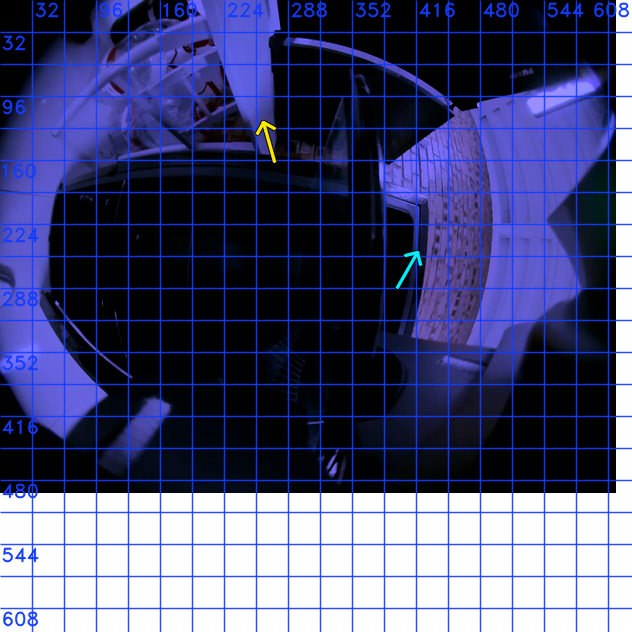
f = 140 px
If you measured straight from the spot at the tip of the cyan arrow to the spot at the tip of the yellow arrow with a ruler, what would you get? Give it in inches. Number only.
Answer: 17.5
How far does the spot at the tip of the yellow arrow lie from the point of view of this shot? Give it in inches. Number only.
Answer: 11.9
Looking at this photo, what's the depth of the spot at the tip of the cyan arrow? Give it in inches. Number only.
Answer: 6.7
